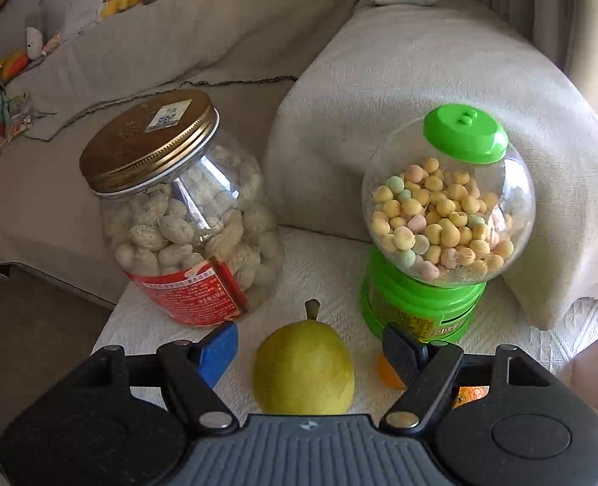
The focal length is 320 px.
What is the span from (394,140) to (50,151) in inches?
41.48

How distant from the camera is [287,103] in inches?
7.46

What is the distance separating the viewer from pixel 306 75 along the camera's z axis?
0.639 feet

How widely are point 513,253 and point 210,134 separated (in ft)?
0.532

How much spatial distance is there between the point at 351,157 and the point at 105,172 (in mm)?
139

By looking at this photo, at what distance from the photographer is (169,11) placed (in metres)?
0.663

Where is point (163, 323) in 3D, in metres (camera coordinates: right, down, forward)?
(-0.110, 0.064, 0.234)

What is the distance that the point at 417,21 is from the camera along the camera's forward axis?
0.861 feet

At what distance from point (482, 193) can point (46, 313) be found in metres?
1.283

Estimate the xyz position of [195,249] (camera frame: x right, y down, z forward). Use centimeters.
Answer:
(-5.7, 0.3, 16.8)

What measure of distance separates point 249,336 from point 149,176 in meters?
0.133

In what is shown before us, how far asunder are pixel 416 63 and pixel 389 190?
0.379 feet

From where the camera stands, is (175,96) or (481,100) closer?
(481,100)

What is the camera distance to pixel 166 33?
0.706 m

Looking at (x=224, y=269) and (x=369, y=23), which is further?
(x=369, y=23)

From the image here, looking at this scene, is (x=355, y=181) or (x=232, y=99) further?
(x=232, y=99)

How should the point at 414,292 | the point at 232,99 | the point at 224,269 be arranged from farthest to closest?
the point at 232,99
the point at 224,269
the point at 414,292

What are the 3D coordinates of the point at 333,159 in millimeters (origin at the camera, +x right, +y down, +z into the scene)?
(21, -52, 194)

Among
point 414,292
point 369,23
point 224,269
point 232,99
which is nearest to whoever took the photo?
point 414,292

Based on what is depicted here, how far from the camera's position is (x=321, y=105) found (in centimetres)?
17.9

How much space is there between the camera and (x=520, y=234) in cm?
12.0

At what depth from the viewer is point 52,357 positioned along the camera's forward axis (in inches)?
29.92

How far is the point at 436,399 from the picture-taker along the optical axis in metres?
0.060
